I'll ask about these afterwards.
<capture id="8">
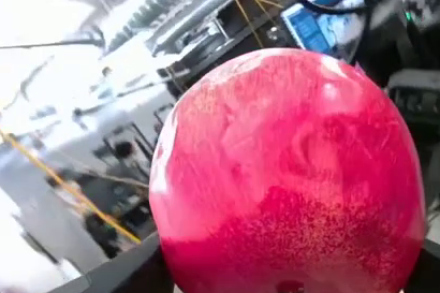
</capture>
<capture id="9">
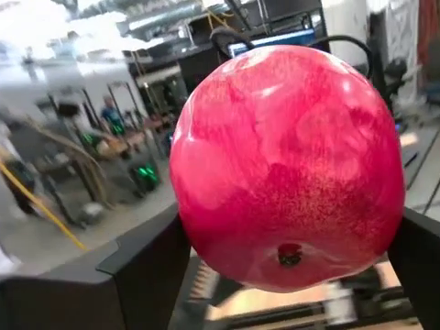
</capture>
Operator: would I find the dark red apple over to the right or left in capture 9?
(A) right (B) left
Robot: (A)
